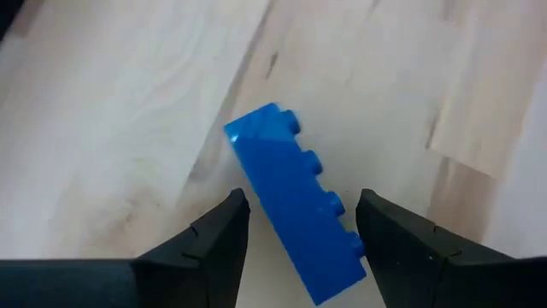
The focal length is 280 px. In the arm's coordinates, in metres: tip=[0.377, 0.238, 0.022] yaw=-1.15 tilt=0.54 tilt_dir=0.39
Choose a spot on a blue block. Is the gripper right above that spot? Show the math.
Blue block: pixel (304, 209)
Spot straight below the gripper: (301, 204)
Offset right in the picture ≈ -0.002 m
Offset up in the picture ≈ -0.002 m
Picture right, in the arm's axes = (cos(yaw), sin(yaw)) = (cos(-1.15), sin(-1.15)) = (0.408, -0.913)
Picture up, in the arm's axes = (-sin(yaw), cos(yaw)) = (0.913, 0.408)
Move = offset right * picture right + offset up * picture up = -0.002 * (0.408, -0.913) + (-0.002) * (0.913, 0.408) = (-0.003, 0.001) m
Goal = tip + move = (0.377, 0.238) + (-0.003, 0.001) = (0.374, 0.239) m
Length of the move = sqrt((-0.003)^2 + 0.001^2) = 0.003 m
Lined up (within 0.02 m)? 0.003 < 0.02, so yes
